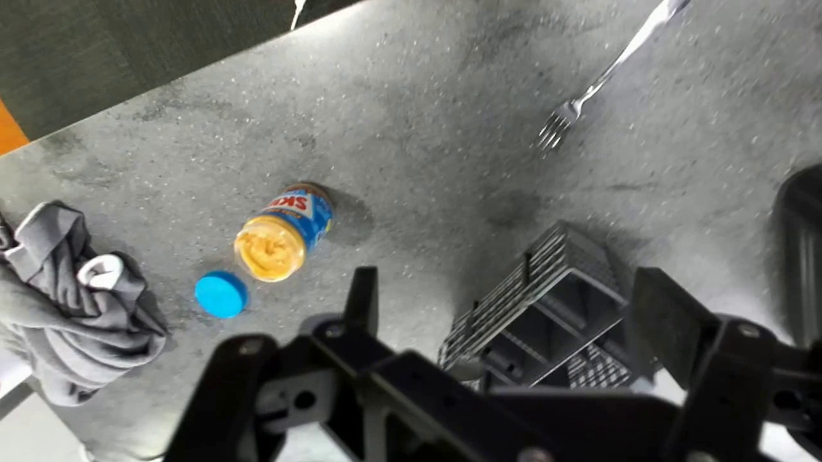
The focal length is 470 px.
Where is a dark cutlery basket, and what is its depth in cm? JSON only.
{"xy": [545, 307], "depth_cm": 50.8}
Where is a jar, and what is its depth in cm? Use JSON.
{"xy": [291, 224], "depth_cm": 49.9}
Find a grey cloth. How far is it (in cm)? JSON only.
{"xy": [71, 307], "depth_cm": 65.8}
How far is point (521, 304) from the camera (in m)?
0.475
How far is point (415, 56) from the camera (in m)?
0.499
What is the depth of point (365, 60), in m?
0.510
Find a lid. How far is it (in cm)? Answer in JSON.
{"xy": [221, 294], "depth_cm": 66.6}
